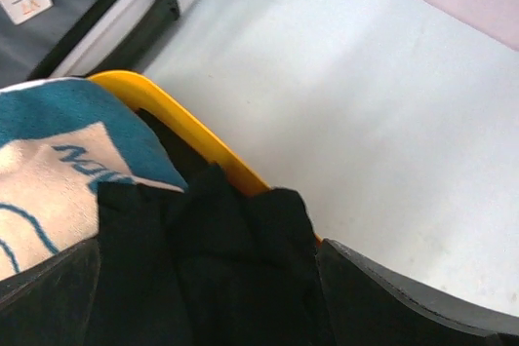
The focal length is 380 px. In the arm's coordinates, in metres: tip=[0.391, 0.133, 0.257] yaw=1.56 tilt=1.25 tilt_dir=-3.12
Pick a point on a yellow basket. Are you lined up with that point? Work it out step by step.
Yellow basket: at (134, 89)
Where the gripper would land, going straight down: (227, 282)
Error right in the picture ≈ -0.084 m
Error up in the picture ≈ 0.183 m
Picture right, in the arm's axes = (cos(yaw), sin(yaw)) = (cos(1.56), sin(1.56)) = (0.011, 1.000)
Picture up, in the arm's axes = (-sin(yaw), cos(yaw)) = (-1.000, 0.011)
Move = error right × picture right + error up × picture up = -0.084 × (0.011, 1.000) + 0.183 × (-1.000, 0.011) = (-0.184, -0.082) m
New position = tip + move = (0.391, 0.133) + (-0.184, -0.082) = (0.207, 0.051) m
Distance to move = √((-0.184)² + (-0.082)²) = 0.201 m
Lined up (within 0.02 m)? 0.201 ≥ 0.02, so no
